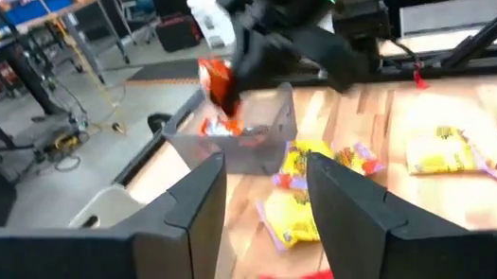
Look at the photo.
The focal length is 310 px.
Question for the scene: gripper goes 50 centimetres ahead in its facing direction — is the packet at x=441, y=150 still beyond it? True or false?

false

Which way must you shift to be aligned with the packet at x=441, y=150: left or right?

right

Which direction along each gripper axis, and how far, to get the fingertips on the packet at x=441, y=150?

right 24.4 centimetres, down 12.2 centimetres, forward 24.8 centimetres

